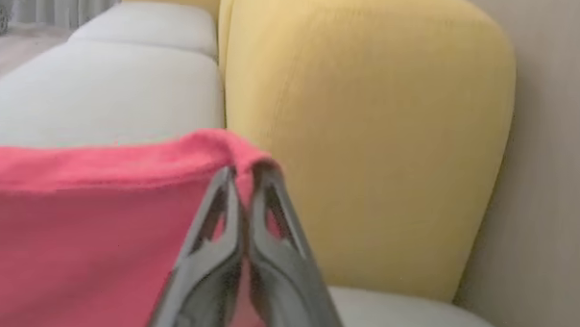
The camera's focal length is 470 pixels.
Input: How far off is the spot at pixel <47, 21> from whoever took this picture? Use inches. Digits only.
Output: 133.9
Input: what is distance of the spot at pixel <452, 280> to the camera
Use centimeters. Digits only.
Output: 65.4
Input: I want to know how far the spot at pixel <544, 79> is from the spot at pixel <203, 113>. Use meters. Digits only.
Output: 0.675
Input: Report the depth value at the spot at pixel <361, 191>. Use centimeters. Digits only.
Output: 56.8
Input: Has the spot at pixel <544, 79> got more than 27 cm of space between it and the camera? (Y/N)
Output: Y.
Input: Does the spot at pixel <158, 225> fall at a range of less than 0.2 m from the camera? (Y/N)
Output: Y.
